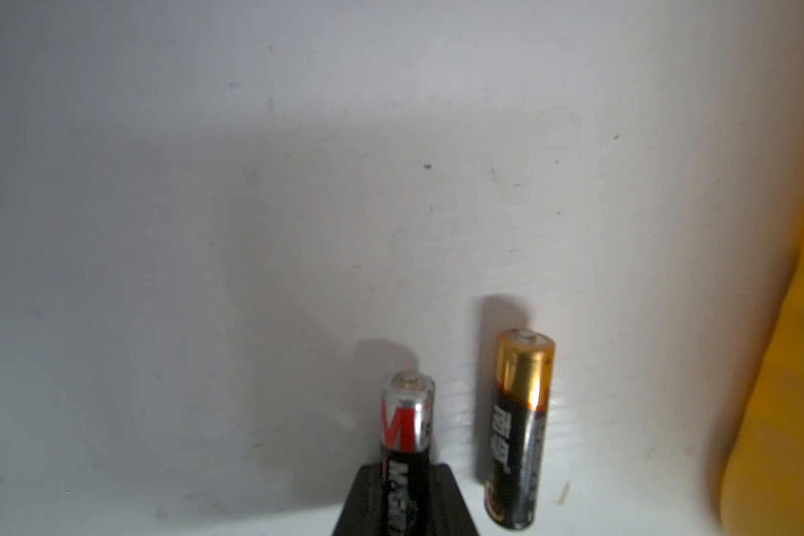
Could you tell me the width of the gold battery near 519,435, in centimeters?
About 1.3 cm across.

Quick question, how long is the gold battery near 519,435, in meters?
close to 0.051 m

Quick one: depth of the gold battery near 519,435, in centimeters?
Around 8.3 cm.

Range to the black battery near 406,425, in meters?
0.078 m.

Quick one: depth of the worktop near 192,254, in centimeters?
I'd estimate 7.7 cm.

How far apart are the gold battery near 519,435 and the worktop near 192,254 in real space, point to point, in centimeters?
It's about 8.7 cm.

